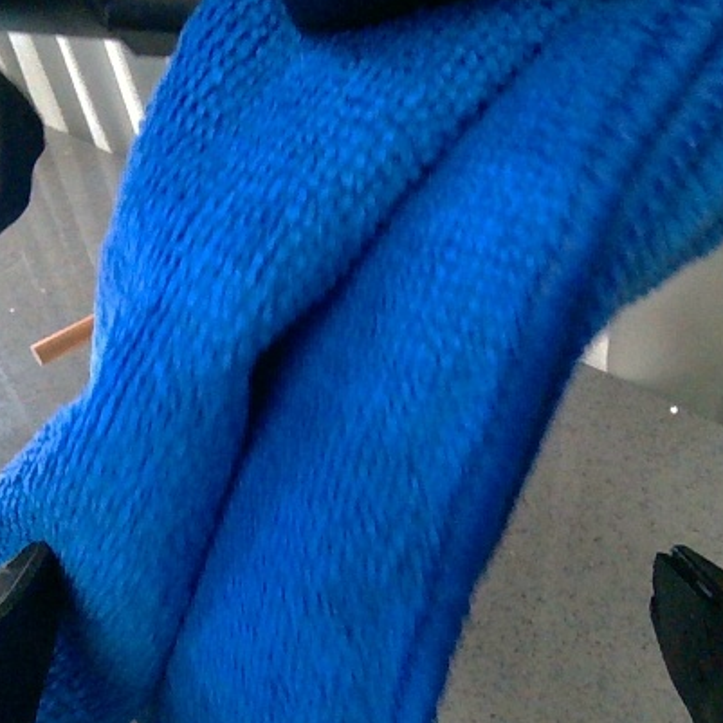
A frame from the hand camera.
The lateral move that lines the hand up with the towel @ 392,359 is 4 millimeters to the right.
The towel @ 392,359 is at a depth of 74 millimeters.
